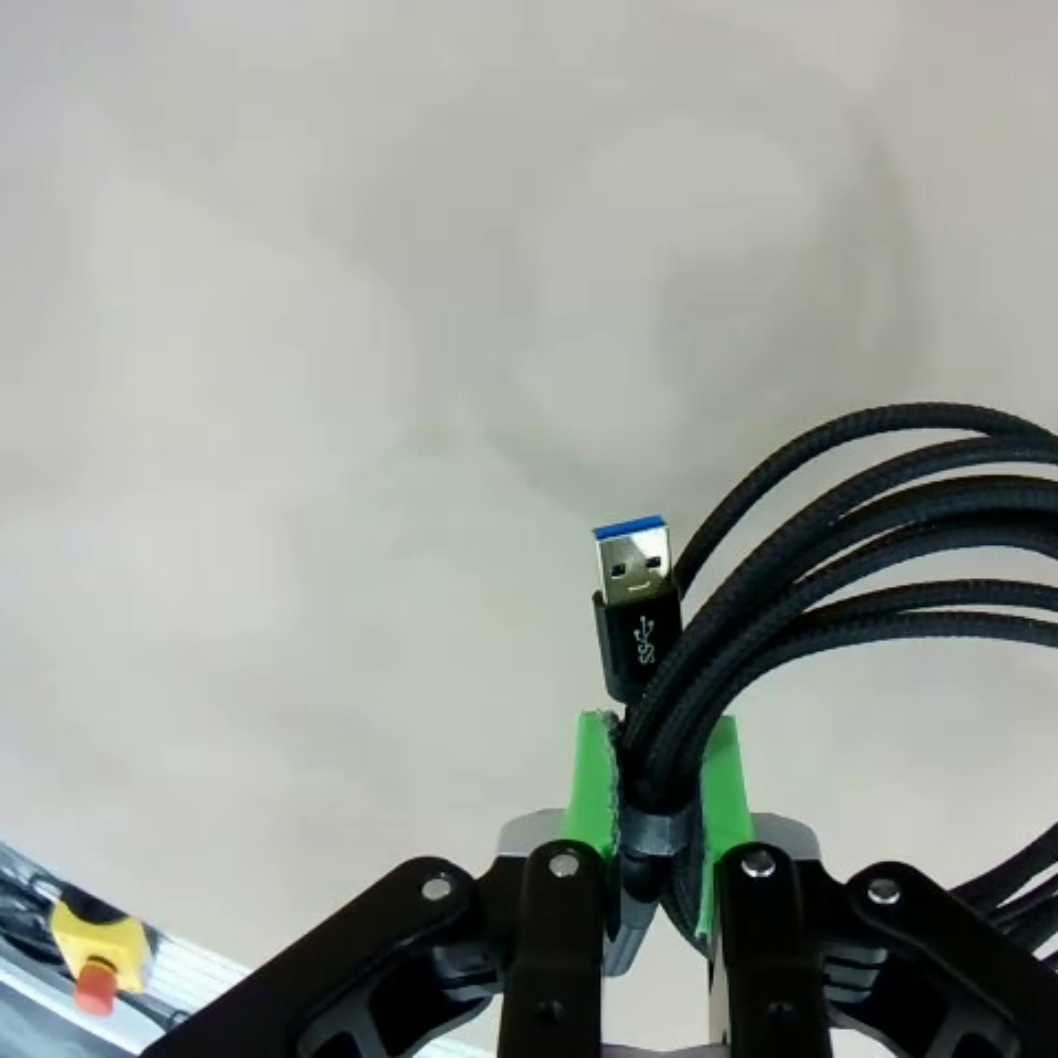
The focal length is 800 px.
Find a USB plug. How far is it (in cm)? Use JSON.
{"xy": [637, 599], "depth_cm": 12.8}
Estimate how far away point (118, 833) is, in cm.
30.1
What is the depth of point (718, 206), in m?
0.200
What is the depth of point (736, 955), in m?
0.083
